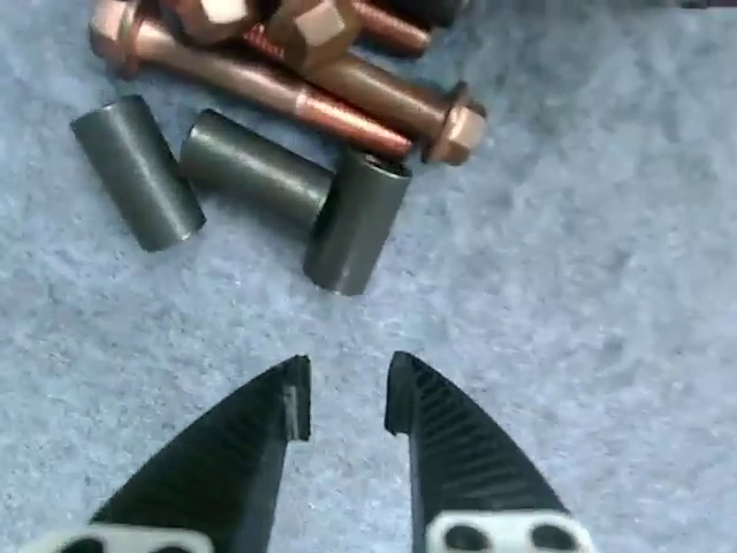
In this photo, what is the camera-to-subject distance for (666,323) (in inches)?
6.51

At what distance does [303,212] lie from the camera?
0.133m

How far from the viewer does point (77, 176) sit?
0.145 meters

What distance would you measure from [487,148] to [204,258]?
0.087 m

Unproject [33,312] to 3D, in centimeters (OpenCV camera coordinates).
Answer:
(-10.1, 1.5, 16.1)

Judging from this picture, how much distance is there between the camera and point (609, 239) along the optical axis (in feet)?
0.505

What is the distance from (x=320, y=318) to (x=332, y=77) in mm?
72

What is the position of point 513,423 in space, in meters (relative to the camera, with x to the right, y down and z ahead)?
(0.051, 0.055, 0.181)

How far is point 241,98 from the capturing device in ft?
0.449

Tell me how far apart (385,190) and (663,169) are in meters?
0.079

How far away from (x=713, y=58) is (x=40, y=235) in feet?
0.618

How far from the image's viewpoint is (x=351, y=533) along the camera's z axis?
20.2cm

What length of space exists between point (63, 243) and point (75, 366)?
43 millimetres

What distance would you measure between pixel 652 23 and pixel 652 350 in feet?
0.322

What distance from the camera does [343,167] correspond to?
13.3 centimetres

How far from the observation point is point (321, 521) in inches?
7.83

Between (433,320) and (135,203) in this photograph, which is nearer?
(135,203)

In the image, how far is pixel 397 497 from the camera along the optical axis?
0.632ft

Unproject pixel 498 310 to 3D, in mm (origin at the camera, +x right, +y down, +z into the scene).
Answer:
(42, 15, 163)

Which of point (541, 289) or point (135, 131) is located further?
point (541, 289)
